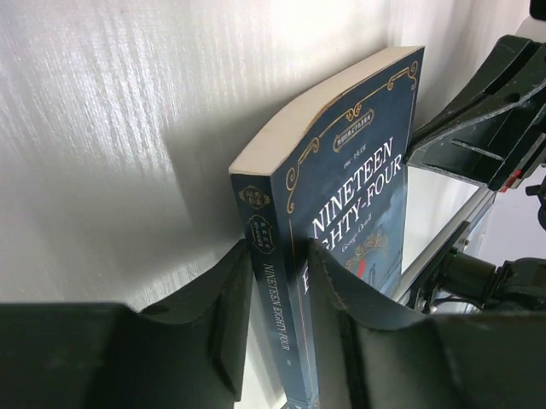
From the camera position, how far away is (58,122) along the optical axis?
0.085 metres

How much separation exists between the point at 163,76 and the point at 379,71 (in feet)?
0.337

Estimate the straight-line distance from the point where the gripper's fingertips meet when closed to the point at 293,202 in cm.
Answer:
3.3

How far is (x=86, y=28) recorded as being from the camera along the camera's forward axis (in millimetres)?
83

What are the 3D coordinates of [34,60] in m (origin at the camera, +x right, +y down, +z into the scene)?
(-0.057, -0.034, 0.077)

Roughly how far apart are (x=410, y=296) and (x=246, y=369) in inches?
11.72

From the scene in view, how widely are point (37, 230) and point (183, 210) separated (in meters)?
0.046

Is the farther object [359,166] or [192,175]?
[359,166]

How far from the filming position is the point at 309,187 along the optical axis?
131 millimetres

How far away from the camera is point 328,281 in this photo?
0.308 feet

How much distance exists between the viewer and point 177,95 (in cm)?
10.7

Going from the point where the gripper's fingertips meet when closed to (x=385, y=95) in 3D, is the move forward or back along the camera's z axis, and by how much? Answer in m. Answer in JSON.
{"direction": "forward", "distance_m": 0.021}

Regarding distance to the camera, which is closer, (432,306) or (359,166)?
(359,166)

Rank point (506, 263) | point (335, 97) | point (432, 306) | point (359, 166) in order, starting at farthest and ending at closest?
1. point (432, 306)
2. point (506, 263)
3. point (359, 166)
4. point (335, 97)

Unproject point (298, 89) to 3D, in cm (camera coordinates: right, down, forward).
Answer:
(0.9, -5.1, 14.7)

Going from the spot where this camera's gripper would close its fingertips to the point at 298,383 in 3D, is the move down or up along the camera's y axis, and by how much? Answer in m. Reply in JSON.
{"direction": "down", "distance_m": 0.081}

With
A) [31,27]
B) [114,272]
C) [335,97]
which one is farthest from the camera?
[335,97]

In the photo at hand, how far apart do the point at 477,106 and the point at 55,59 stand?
24.4 centimetres

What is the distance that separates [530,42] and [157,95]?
25.9 cm

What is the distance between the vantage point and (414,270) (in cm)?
41.7

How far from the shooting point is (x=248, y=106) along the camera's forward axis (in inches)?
5.11

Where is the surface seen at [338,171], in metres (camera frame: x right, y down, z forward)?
(0.027, -0.015, 0.150)

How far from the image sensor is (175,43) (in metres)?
0.100

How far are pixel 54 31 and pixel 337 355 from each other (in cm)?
9.6

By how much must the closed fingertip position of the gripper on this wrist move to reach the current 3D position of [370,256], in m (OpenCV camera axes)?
(0.063, 0.016, 0.078)

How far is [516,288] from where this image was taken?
0.405 metres

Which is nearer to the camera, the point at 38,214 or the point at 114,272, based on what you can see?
the point at 38,214
